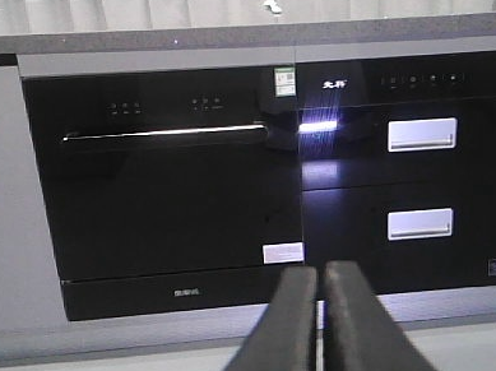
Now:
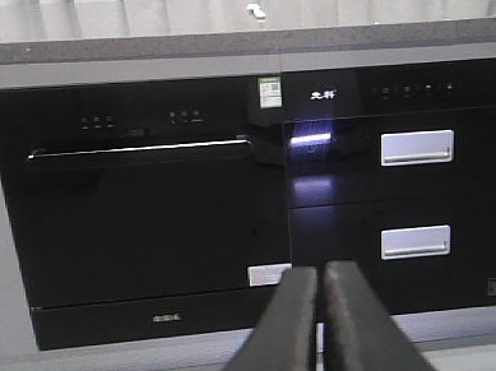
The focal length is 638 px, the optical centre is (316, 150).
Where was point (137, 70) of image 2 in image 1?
[162, 60]
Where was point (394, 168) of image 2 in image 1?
[400, 154]
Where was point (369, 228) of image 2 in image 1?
[375, 212]
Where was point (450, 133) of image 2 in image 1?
[454, 121]
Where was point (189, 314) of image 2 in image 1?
[207, 289]
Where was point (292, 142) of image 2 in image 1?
[304, 128]
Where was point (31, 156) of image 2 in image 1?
[65, 138]
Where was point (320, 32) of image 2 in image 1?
[332, 25]
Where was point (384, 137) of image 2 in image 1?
[391, 124]
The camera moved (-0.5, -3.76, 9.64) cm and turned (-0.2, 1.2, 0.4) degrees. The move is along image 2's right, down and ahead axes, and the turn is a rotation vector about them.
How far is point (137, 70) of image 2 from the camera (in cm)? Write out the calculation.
In image 1: (162, 60)
Lens distortion: small
With the camera's turn undone = (162, 60) rotated by (0.2, -1.2, -0.4) degrees = (147, 58)
Shift in y = 58 - 70 = -12 px
Pixels from centre = 58 - 150 = -92 px
Depth = (focal length * move down - pixels from centre * move ahead) / shift = (638 * (-3.76) - (-92) * 9.64) / (-12) = (-2398.88 - (-886.88)) / (-12) = -1512 / (-12) = 126.0 cm
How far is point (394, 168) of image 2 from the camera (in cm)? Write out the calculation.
In image 1: (400, 154)
Lens distortion: small
With the camera's turn undone = (400, 154) rotated by (0.2, -1.2, -0.4) degrees = (386, 151)
Shift in y = 151 - 168 = -17 px
Pixels from centre = 151 - 150 = 1 px
Depth = (focal length * move down - pixels from centre * move ahead) / shift = (638 * (-3.76) - 1 * 9.64) / (-17) = (-2398.88 - 9.64) / (-17) = -2408.52 / (-17) = 141.7 cm
